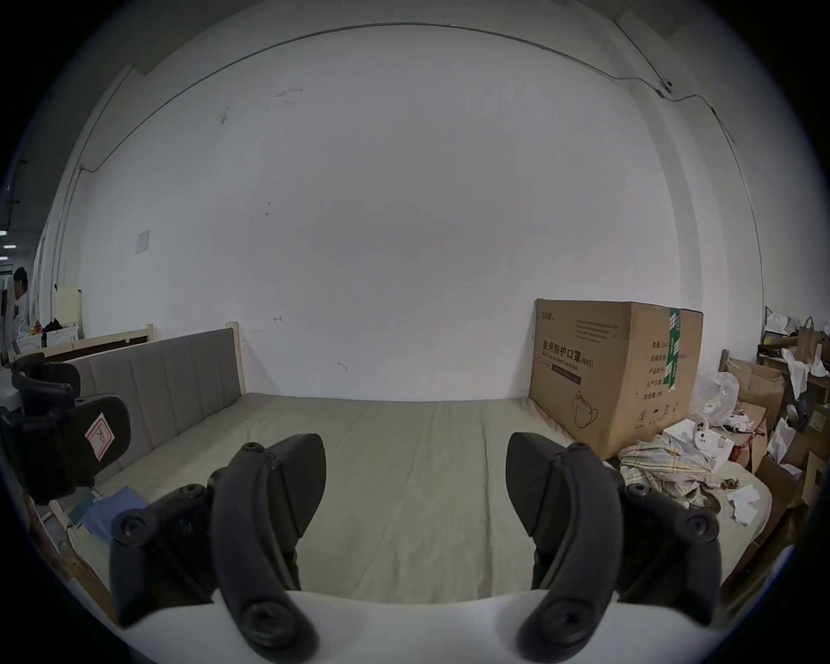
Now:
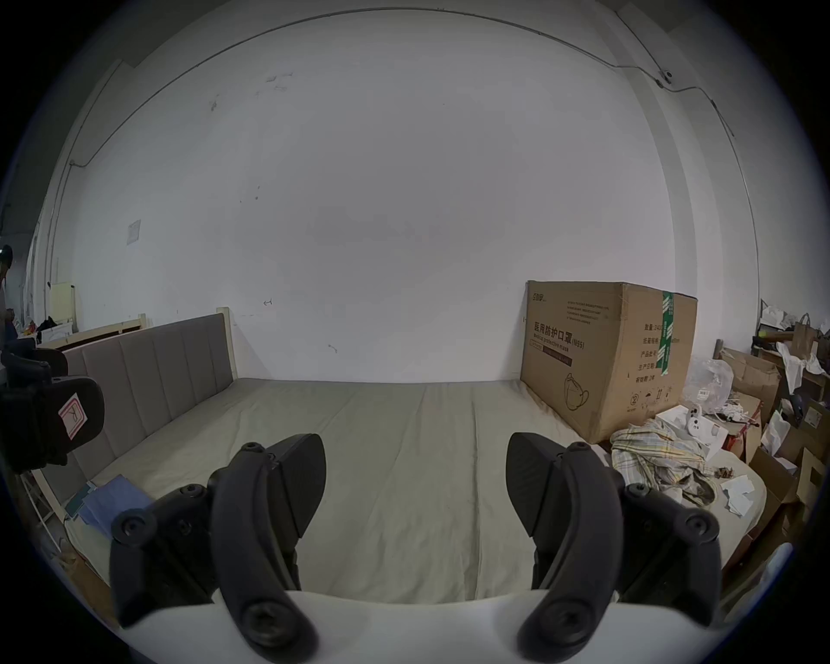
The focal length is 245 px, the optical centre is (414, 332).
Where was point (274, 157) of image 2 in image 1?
[285, 173]
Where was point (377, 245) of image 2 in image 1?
[387, 263]
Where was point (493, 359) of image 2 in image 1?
[502, 377]
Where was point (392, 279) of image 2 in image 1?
[402, 297]
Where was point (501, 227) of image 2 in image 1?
[510, 245]
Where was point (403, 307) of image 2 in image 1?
[413, 326]
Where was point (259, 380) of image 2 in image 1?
[267, 395]
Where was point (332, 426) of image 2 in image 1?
[343, 443]
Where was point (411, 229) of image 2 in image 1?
[421, 248]
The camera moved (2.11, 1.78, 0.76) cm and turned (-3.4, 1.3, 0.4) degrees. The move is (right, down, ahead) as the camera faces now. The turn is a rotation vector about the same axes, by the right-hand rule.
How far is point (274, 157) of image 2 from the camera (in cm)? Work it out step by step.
Match in image 1: (285, 173)
Lens distortion: too large to triangulate
Depth by eye ≈ 90.3 cm
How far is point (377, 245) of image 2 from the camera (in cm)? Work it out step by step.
Match in image 1: (387, 263)
Lens distortion: small
Without the rotation = (387, 263) rotated by (3.4, -1.3, -0.4) degrees = (380, 247)
Parallax in x = 380 - 377 = 3 px, too small to triangulate
Depth by eye ≈ 103.0 cm
